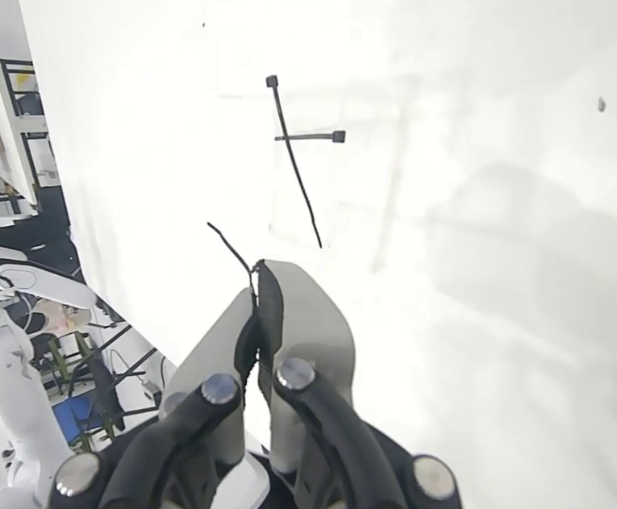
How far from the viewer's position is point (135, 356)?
295.3cm

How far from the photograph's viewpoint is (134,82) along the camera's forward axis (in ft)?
1.196

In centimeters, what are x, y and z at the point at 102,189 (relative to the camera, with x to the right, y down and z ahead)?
(-30.1, -9.4, 50.7)

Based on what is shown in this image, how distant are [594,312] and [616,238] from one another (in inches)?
1.11

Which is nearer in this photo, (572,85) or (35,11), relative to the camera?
(572,85)

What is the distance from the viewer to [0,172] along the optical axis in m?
1.869

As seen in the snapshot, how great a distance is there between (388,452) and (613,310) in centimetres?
11.7

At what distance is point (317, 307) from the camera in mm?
101

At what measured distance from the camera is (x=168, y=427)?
0.228 ft

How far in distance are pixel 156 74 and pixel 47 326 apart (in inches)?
116.43

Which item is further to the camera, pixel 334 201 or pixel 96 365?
pixel 96 365

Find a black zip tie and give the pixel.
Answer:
(229,247)

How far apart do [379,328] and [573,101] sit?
0.130 metres

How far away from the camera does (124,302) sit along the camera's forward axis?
1.823 ft

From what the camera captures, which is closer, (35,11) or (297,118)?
(297,118)

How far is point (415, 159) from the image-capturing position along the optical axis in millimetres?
184

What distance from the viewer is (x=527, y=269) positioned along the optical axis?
161 mm

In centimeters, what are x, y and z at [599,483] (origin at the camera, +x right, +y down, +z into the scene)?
(11.9, 9.6, 15.6)
